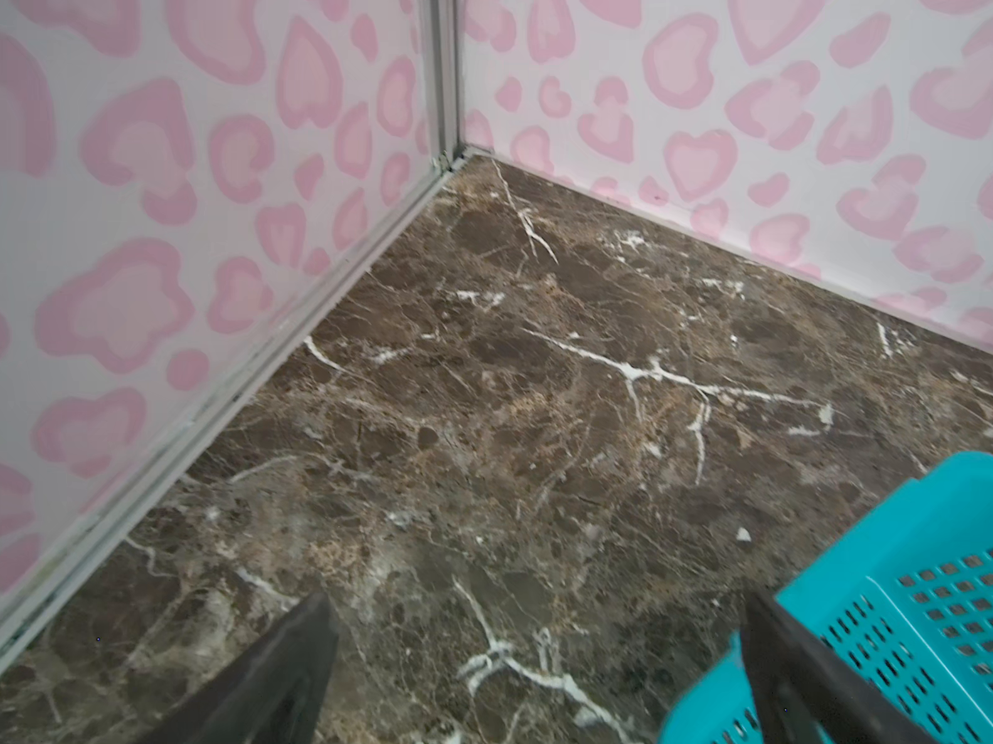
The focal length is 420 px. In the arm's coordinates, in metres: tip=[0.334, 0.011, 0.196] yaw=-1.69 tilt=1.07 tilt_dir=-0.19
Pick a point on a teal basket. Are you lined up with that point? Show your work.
Teal basket: at (969, 597)
Going straight down, the gripper lands at: (487, 662)
Gap right in the image ~ 0.295 m
Gap up in the image ~ 0.028 m
Image right, in the arm's axes = (cos(yaw), sin(yaw)) = (cos(-1.69), sin(-1.69)) = (-0.119, -0.993)
Image up, in the arm's axes = (-sin(yaw), cos(yaw)) = (0.993, -0.119)
Move = gap right * image right + gap up * image up = 0.295 * (-0.119, -0.993) + 0.028 * (0.993, -0.119) = (-0.007, -0.296) m
Goal = tip + move = (0.334, 0.011) + (-0.007, -0.296) = (0.327, -0.285) m
Length of the move = sqrt((-0.007)**2 + (-0.296)**2) = 0.296 m
Lined up (within 0.02 m)? 0.296 >= 0.02, so no
